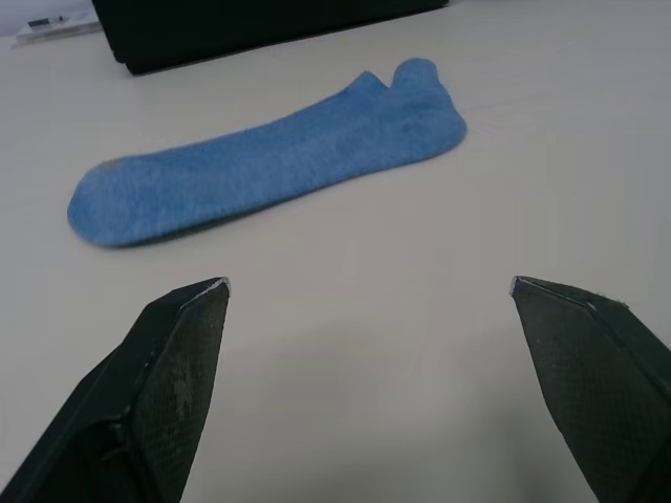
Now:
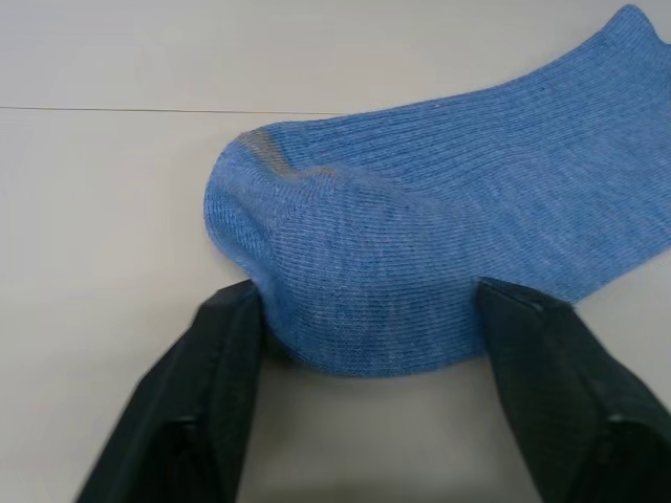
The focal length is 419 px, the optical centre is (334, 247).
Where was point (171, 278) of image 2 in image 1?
[110, 272]
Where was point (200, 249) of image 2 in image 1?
[128, 255]
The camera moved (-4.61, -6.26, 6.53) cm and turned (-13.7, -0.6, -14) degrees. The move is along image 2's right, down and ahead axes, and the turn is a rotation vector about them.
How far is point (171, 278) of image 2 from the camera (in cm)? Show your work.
Same point in image 1: (110, 272)
Lens distortion: small
Corrected for the turn = (110, 272) rotated by (13.7, 0.6, 14) degrees = (122, 116)
Shift in y = 116 - 278 = -162 px
Pixels from centre = 116 - 247 = -131 px
Depth = (focal length * move down - pixels from centre * move ahead) / shift = (419 * (-6.26) - (-131) * 6.53) / (-162) = (-2622.94 - (-855.43)) / (-162) = -1767.51 / (-162) = 10.9 cm
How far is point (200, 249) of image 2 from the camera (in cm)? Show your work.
Same point in image 1: (128, 255)
Lens distortion: small
Corrected for the turn = (128, 255) rotated by (13.7, 0.6, 14) degrees = (142, 102)
Shift in y = 102 - 249 = -147 px
Pixels from centre = 102 - 247 = -145 px
Depth = (focal length * move down - pixels from centre * move ahead) / shift = (419 * (-6.26) - (-145) * 6.53) / (-147) = (-2622.94 - (-946.85)) / (-147) = -1676.09 / (-147) = 11.4 cm
